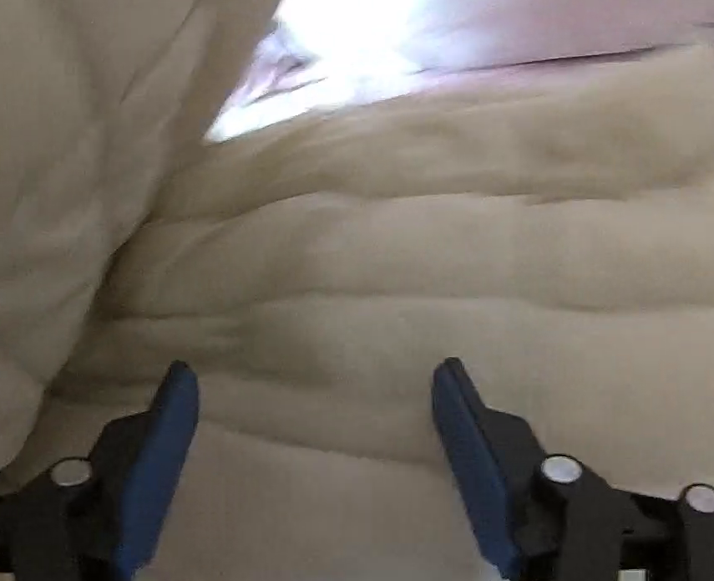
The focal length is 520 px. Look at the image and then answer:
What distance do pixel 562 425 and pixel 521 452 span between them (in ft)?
0.100

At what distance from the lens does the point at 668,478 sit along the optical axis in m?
0.097

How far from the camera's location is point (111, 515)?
0.067 meters

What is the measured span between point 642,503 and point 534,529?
0.022 m

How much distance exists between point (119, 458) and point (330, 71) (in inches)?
13.99

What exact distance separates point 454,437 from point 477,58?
23.8cm

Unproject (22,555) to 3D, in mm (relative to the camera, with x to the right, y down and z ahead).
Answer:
(-45, 38, 53)

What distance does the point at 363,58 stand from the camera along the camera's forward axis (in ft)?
1.035

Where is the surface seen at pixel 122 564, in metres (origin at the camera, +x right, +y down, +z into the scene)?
(-0.033, 0.041, 0.061)

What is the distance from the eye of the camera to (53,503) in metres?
0.064

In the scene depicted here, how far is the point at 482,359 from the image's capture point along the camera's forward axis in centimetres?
12.3

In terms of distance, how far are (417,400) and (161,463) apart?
0.061 meters

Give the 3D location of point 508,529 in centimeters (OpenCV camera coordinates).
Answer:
(2.4, 3.7, 7.1)

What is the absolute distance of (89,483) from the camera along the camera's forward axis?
69 millimetres

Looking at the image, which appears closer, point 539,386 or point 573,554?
point 573,554

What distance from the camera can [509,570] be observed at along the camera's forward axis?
0.068 metres

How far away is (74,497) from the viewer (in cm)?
6.6

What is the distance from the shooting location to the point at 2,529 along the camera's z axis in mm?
60

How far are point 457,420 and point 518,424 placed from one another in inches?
0.54
